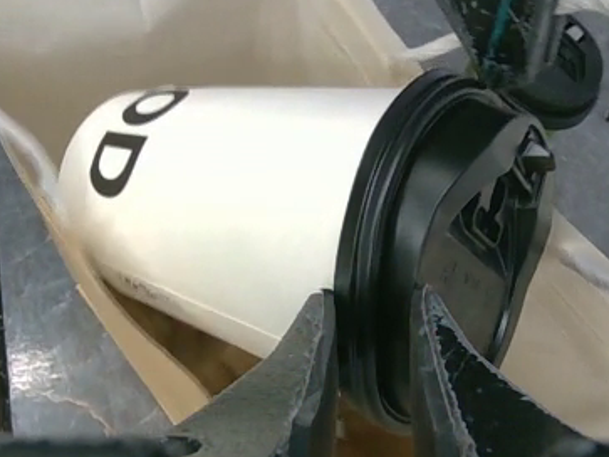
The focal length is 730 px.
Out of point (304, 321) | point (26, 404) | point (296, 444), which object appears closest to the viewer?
point (296, 444)

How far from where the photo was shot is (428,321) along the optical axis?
0.121 m

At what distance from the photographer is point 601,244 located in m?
0.545

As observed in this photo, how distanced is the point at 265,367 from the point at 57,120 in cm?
16.0

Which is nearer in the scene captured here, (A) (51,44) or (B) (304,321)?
(B) (304,321)

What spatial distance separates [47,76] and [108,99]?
0.77 inches

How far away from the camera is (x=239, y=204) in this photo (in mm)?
170

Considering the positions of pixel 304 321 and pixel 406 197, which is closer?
pixel 304 321

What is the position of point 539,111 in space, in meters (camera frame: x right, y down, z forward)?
(0.146, -0.072, 0.436)

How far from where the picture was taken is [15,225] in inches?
17.85

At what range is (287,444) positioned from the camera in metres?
0.076

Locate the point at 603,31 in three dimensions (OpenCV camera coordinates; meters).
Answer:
(0.276, -0.182, 0.641)

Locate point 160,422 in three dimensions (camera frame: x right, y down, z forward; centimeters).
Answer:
(-8.1, 11.1, 42.7)

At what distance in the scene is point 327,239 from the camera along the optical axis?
0.503 feet

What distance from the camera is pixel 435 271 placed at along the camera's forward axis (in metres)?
0.154

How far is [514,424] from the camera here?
0.079 metres

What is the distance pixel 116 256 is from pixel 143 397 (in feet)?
0.827

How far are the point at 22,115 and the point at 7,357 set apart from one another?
0.765ft

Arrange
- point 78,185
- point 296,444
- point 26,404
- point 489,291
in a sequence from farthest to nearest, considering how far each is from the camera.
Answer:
point 26,404 > point 78,185 > point 489,291 > point 296,444

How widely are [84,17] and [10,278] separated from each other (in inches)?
10.06

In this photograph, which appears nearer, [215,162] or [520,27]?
[520,27]

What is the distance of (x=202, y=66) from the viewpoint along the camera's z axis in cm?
25.2

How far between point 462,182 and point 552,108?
31.5cm
